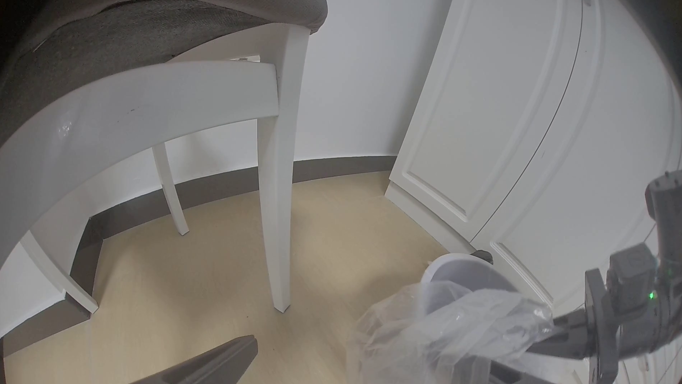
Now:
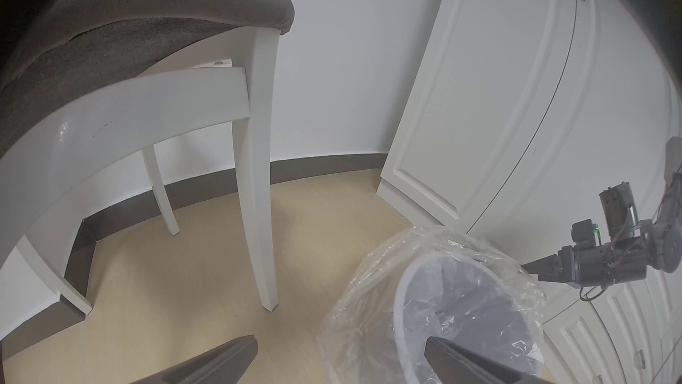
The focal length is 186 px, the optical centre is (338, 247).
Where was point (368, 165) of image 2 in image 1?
[377, 168]
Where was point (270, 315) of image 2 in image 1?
[281, 316]
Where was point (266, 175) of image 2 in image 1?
[289, 174]
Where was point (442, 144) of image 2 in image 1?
[451, 148]
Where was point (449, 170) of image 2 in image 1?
[458, 174]
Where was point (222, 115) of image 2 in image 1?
[251, 112]
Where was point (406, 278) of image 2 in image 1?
[425, 278]
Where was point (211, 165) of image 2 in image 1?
[222, 165]
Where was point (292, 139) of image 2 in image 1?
[302, 141]
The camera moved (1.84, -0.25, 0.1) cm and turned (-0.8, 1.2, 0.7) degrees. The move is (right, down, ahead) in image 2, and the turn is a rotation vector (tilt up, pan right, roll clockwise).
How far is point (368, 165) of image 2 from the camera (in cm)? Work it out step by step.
Match in image 1: (377, 168)
Lens distortion: small
With the camera's turn undone = (377, 168) rotated by (0.8, -1.2, -0.7) degrees = (372, 165)
Parallax in x = 372 - 368 = 4 px, too small to triangulate
Depth by eye ~ 94.6 cm
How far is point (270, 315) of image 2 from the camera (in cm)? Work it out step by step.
Match in image 1: (281, 316)
Lens distortion: small
With the camera's turn undone = (281, 316) rotated by (0.8, -1.2, -0.7) degrees = (278, 314)
Parallax in x = 278 - 270 = 8 px, too small to triangulate
Depth by eye ~ 36.0 cm
